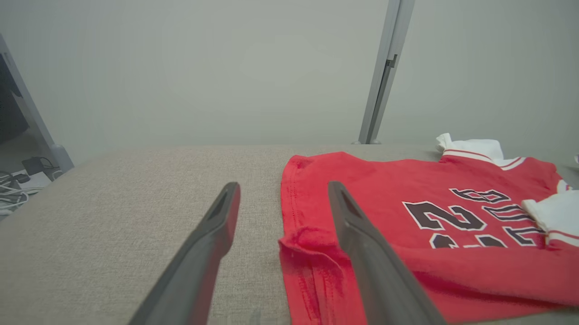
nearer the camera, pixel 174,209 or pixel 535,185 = pixel 174,209
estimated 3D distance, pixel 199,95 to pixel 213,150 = 318 mm
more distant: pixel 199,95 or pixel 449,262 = pixel 199,95
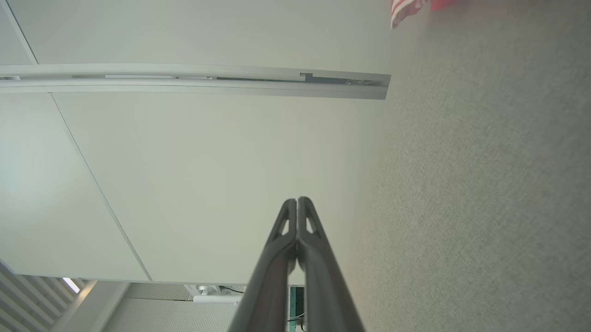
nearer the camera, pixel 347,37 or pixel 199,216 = pixel 347,37
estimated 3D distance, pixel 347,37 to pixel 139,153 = 769 mm
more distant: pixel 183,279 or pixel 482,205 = pixel 183,279
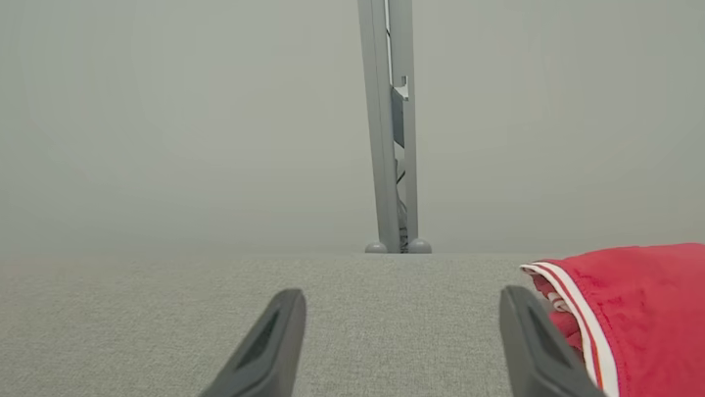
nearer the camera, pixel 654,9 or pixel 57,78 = pixel 654,9
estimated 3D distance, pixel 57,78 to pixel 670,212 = 980 mm
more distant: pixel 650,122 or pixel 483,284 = pixel 650,122
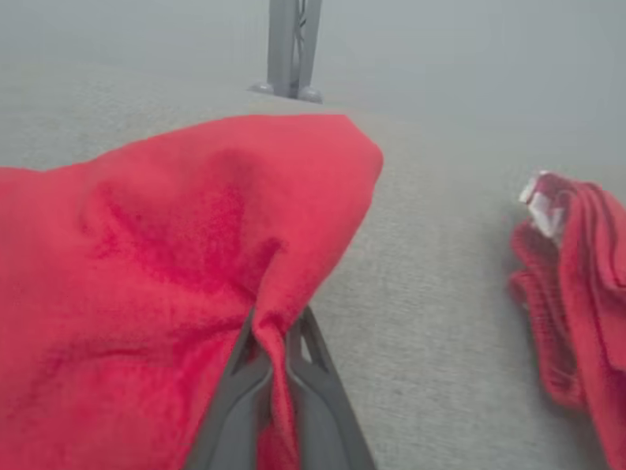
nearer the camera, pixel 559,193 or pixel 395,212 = pixel 559,193
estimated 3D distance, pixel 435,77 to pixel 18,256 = 582 mm
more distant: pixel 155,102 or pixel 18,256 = pixel 155,102
